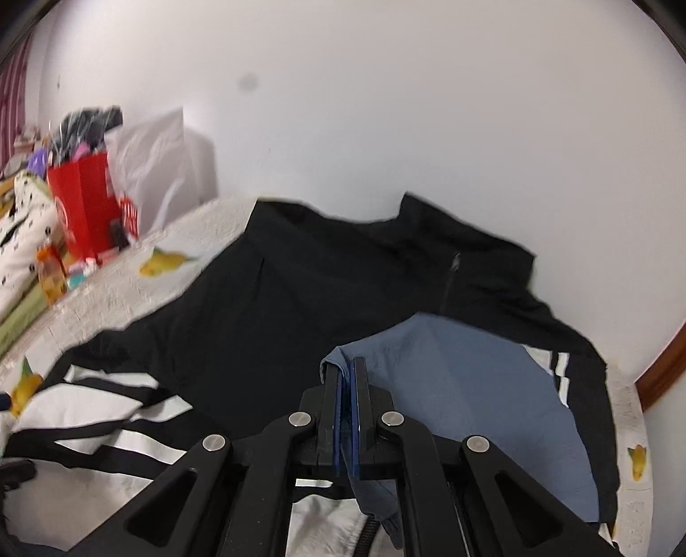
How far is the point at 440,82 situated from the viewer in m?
0.265

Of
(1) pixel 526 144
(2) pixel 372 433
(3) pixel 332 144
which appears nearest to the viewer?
(2) pixel 372 433

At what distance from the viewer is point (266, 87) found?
349 mm

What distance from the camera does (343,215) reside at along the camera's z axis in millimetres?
416

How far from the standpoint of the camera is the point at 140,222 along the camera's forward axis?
0.426 m

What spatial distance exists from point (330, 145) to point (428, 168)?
0.143 m

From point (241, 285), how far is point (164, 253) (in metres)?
0.131

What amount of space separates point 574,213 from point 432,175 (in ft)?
0.690

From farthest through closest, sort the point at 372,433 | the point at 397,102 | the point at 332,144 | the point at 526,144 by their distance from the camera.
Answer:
the point at 332,144, the point at 397,102, the point at 526,144, the point at 372,433

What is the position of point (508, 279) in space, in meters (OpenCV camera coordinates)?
(0.224, -0.001, 0.324)

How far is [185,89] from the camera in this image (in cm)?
39.4

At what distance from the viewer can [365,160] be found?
1.182ft

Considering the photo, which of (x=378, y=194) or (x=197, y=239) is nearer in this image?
(x=197, y=239)

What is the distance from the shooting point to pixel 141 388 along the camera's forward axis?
15.8 centimetres

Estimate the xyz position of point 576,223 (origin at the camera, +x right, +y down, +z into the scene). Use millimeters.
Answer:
(319, -81, 270)

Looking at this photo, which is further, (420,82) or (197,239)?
(197,239)

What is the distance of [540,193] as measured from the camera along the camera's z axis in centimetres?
28.0

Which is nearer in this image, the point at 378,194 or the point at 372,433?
the point at 372,433

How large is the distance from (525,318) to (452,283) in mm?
118

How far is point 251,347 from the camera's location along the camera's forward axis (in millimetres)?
228

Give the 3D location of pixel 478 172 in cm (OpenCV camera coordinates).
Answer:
(17.4, -13.9, 30.6)

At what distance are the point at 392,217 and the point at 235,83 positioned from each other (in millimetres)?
358

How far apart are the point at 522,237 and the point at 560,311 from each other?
14.6 centimetres
